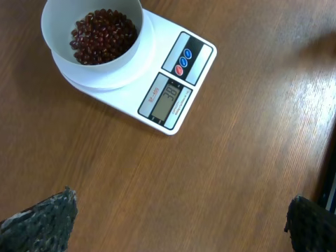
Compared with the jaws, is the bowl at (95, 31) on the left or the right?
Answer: left
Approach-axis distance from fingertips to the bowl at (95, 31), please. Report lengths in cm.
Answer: 25.9
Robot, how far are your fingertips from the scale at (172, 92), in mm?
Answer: 246
